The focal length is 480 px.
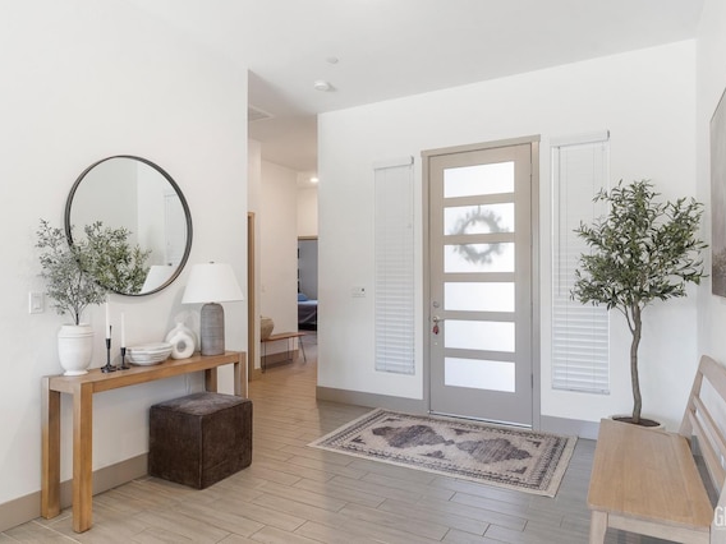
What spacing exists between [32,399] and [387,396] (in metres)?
3.03

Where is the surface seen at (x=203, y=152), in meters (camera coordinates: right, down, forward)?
(-1.21, -0.91, 3.65)

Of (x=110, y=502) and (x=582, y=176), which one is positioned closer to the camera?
(x=110, y=502)

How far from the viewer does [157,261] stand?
3.26m

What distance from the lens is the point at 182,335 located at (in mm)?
3228

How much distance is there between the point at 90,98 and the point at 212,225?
1186 mm

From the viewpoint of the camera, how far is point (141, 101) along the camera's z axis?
318 centimetres

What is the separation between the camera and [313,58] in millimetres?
3869

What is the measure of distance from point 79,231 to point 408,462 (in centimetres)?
260

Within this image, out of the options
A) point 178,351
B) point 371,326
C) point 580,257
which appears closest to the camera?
point 178,351

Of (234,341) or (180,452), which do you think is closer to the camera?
(180,452)

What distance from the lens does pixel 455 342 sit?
4444 mm

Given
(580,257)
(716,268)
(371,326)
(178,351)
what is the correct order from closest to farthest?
1. (716,268)
2. (178,351)
3. (580,257)
4. (371,326)

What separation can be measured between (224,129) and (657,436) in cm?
356

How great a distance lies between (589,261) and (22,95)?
362 centimetres

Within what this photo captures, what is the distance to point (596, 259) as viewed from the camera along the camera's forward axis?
10.9 feet

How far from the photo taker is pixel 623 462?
2.16 meters

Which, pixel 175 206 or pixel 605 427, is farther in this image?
pixel 175 206

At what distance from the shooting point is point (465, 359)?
4399 mm

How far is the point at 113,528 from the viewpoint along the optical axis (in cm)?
249

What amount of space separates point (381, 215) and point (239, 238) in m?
1.51

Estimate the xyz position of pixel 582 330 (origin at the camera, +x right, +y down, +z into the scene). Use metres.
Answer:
(1.77, 0.47, 3.91)

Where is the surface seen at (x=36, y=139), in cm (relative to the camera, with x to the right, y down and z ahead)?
(-178, -72, 260)
